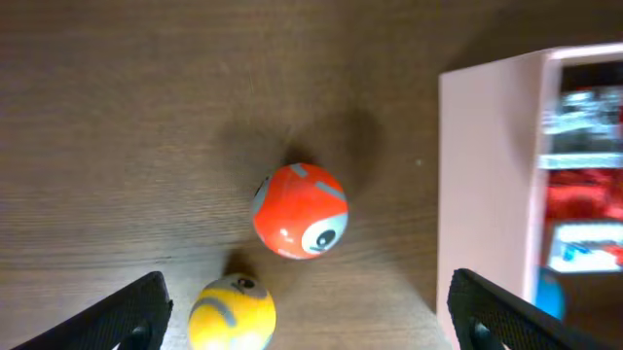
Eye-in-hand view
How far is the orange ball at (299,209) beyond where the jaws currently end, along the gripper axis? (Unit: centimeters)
7.8
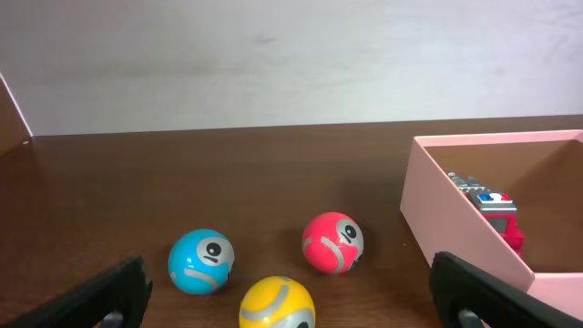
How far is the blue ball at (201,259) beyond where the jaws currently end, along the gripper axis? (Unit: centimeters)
11.9
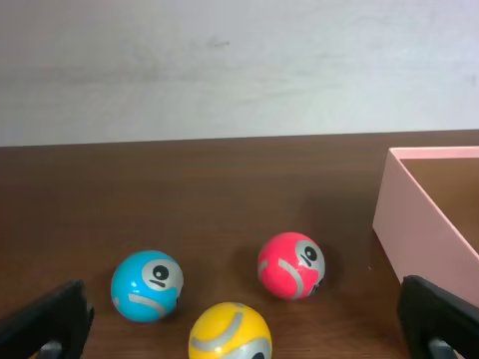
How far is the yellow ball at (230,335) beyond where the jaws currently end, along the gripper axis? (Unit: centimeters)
7.2
